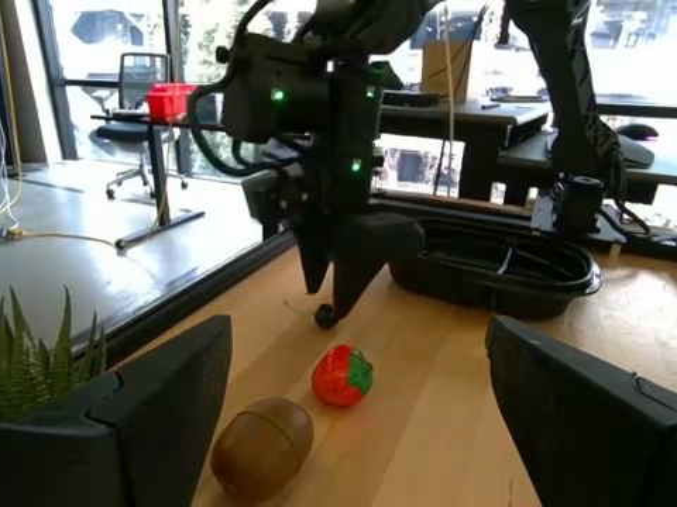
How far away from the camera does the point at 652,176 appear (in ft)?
2.78

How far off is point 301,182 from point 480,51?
999mm

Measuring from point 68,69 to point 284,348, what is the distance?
4300 millimetres

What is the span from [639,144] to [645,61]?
1920 mm

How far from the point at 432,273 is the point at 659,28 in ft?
9.01

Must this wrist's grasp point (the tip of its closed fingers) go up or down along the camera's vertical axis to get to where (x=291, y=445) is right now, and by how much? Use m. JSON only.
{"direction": "down", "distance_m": 0.090}

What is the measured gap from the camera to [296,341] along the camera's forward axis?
1.383 feet

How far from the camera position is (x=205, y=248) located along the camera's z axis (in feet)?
8.37

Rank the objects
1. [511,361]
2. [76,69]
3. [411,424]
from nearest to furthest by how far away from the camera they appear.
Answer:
[511,361], [411,424], [76,69]

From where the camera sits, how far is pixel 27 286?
80.25 inches

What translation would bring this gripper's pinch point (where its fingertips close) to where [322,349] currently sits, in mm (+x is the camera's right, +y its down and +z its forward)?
(-21, 67, 301)

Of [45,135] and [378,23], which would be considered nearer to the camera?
[378,23]

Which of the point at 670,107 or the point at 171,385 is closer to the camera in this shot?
the point at 171,385

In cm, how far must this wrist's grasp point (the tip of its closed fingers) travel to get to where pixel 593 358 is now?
4.8

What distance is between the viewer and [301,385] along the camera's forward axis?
14.37 inches

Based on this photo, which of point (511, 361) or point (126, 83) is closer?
point (511, 361)

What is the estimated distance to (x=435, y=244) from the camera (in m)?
0.62

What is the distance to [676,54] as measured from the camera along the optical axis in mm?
2445

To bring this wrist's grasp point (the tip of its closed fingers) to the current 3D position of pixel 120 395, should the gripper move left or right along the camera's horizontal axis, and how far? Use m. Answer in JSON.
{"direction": "left", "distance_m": 0.037}

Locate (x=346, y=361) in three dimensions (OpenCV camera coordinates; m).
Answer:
(0.005, 0.080, 0.337)

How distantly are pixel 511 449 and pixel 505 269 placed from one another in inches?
9.40

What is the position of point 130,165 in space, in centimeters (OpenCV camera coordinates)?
(-182.9, -77.3, 392.7)

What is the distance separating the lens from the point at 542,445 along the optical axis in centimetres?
8.5

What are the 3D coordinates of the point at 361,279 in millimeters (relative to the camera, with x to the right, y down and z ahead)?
(19, 22, 391)

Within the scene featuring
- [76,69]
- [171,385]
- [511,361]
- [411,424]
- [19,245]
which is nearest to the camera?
[171,385]

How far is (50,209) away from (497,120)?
3064 mm

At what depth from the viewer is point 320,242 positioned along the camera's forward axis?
0.41 metres
